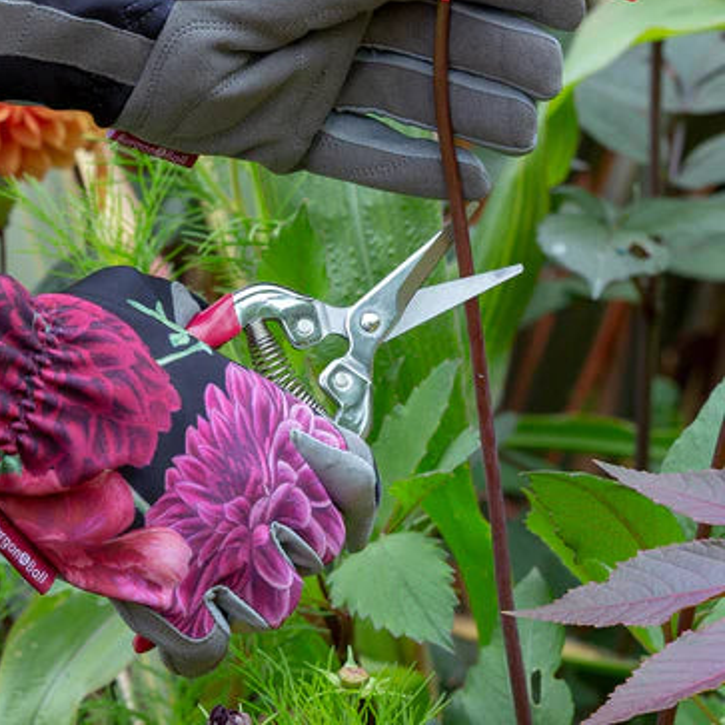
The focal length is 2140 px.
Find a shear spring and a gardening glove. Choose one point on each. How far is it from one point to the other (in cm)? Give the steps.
Shear spring: at (276, 364), depth ≈ 83.3 cm
Gardening glove: at (270, 40), depth ≈ 84.4 cm
Gap in the image plane ≈ 12.7 cm
Depth gap = 84.4 - 83.3 = 1.1 cm
Distance = sqrt(gap in the image plane^2 + depth gap^2) = sqrt(12.7^2 + 1.1^2) = 12.7 cm
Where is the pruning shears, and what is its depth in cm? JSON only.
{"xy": [346, 322], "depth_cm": 83.4}
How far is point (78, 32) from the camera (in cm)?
83.3
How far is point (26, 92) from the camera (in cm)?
84.8
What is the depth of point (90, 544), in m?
0.746
